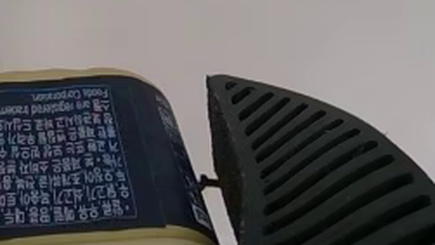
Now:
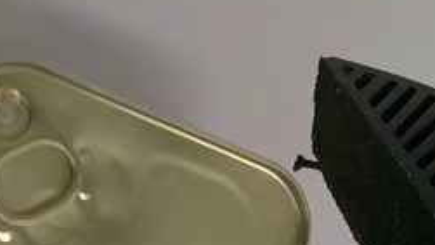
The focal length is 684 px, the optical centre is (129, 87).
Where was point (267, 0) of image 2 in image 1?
[175, 26]
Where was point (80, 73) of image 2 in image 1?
hidden
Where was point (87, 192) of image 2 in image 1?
hidden
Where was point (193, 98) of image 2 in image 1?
hidden
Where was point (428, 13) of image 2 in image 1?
[323, 38]
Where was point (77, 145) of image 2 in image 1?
hidden
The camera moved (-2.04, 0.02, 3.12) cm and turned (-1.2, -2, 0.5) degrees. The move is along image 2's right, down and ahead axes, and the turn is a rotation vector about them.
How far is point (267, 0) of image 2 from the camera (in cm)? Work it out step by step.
Same point in image 1: (175, 26)
Lens distortion: small
Corrected for the turn = (175, 26) rotated by (1.2, 2, -0.5) degrees = (199, 11)
Shift in x = 199 - 267 = -68 px
Pixels from centre = 199 - 129 = 70 px
Depth = (focal length * move right - pixels from centre * move ahead) / shift = (684 * (-2.04) - 70 * 3.12) / (-68) = (-1395.36 - 218.4) / (-68) = -1613.76 / (-68) = 23.7 cm
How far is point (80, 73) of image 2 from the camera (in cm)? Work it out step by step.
Same point in image 1: hidden, so can't triangulate
Depth by eye ~ 20.9 cm
